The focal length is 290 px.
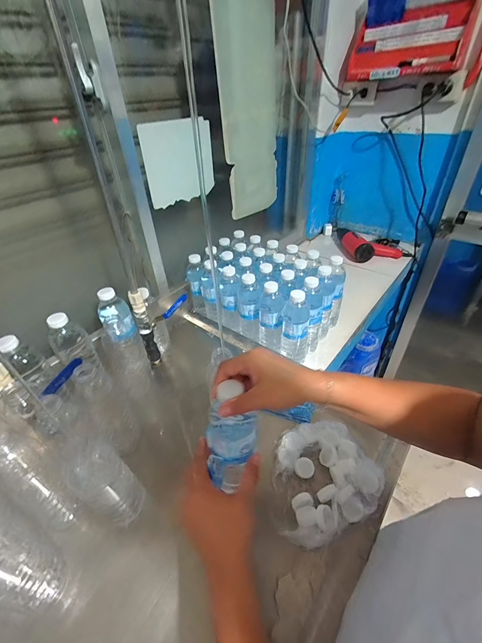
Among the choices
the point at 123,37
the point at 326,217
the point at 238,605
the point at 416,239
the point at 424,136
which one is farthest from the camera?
the point at 326,217

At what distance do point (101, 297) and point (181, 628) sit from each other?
0.51 meters

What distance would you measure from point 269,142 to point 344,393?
0.85 meters

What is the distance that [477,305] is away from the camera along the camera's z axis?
5.975 ft

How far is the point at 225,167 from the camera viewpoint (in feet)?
2.60

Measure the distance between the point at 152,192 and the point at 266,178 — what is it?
436mm

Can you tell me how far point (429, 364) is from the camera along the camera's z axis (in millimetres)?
1799

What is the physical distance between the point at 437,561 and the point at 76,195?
3.053 ft

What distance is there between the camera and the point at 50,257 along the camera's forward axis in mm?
785

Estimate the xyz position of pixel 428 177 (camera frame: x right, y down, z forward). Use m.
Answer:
(0.690, -0.528, 1.065)

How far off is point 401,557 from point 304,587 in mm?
182

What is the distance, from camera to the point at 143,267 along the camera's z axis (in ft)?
2.44

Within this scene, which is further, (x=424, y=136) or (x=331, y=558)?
(x=424, y=136)

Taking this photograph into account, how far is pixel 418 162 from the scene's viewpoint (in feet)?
3.44

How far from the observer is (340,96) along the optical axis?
1.00 m

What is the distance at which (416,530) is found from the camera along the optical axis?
27.9 cm

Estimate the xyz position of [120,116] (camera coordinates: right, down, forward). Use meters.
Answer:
(-0.225, -0.381, 0.539)

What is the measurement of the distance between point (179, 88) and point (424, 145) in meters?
0.83

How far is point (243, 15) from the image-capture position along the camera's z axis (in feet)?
2.25

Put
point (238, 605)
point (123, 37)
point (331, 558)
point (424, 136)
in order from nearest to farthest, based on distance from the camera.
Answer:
point (238, 605) → point (331, 558) → point (123, 37) → point (424, 136)

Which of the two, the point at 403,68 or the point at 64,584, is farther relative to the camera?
the point at 403,68

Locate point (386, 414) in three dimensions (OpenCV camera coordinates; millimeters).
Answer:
(173, 111, 345)

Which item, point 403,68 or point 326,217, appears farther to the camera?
point 326,217
